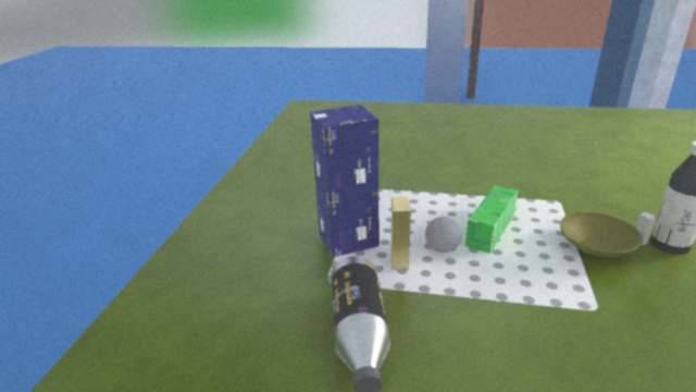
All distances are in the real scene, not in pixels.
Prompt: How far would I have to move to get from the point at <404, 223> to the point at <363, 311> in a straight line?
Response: ~6.7 inches

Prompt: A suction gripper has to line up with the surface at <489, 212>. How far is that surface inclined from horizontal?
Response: ~0 degrees

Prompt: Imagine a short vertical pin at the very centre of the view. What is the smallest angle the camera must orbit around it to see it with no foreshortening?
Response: ~29 degrees

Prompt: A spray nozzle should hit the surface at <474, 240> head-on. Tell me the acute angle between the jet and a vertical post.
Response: ~90 degrees

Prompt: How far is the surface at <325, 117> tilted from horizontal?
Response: ~0 degrees

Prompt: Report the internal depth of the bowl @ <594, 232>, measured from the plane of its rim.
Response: ~1.2 inches

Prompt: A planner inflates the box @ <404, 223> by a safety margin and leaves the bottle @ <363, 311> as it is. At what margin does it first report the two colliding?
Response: ~2.1 inches

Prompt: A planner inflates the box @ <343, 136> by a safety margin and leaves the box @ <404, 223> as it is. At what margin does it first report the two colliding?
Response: ~1.0 inches

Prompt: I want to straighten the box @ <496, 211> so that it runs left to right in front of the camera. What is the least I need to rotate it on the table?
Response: ~57 degrees

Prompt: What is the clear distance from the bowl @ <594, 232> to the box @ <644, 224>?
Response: ~0.3 inches

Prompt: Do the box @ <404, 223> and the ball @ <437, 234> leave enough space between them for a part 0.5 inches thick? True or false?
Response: true

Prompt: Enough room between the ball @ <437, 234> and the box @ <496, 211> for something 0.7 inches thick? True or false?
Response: false

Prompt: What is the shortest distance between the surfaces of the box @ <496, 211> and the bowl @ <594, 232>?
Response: ~3.1 inches

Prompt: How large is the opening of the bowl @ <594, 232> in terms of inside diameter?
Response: ~4.3 inches

